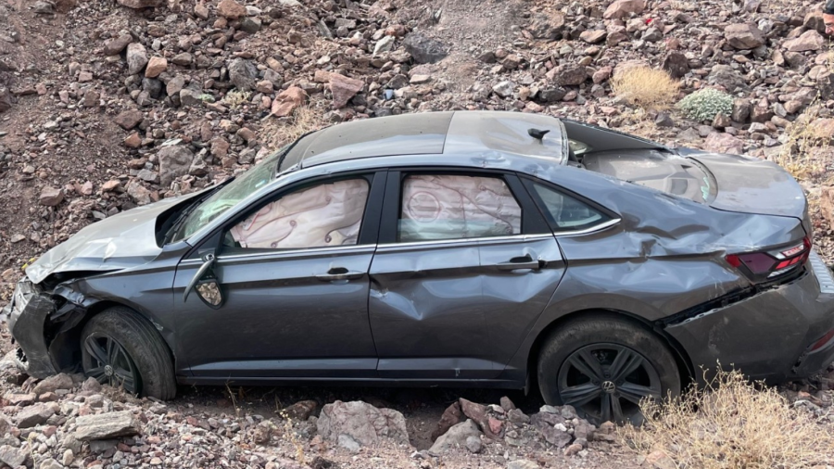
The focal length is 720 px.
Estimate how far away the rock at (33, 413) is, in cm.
408.6
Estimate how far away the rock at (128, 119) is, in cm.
908.6
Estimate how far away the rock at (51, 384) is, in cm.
470.7
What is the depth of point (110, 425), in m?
3.750
